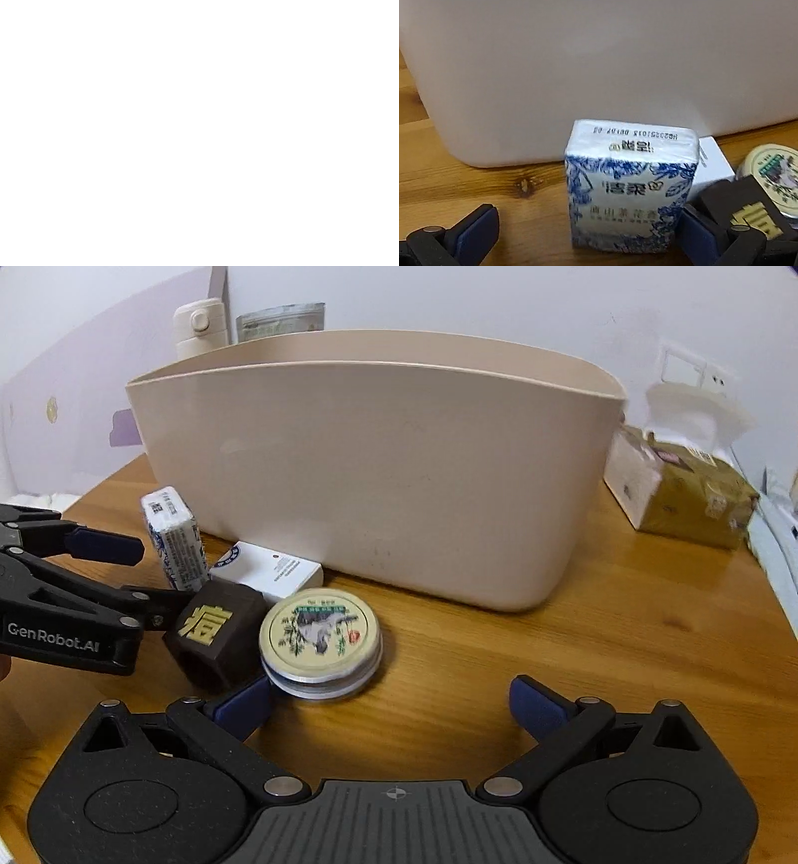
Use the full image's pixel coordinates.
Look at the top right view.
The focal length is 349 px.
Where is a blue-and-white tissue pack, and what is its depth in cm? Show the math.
Pixel: (628, 190)
Opposite edges: (566, 181), (688, 194)
Apparent size = √((688 - 566)² + (194 - 181)²) = 123 px
Physical size ≈ 4.4 cm
Depth = focal length × physical size / apparent size = 349 × 4.4 / 123 = 12.5 cm
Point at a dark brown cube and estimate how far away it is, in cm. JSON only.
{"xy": [747, 209], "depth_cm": 13.8}
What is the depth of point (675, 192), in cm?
11.9
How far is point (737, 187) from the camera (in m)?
0.148
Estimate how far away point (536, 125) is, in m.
0.167
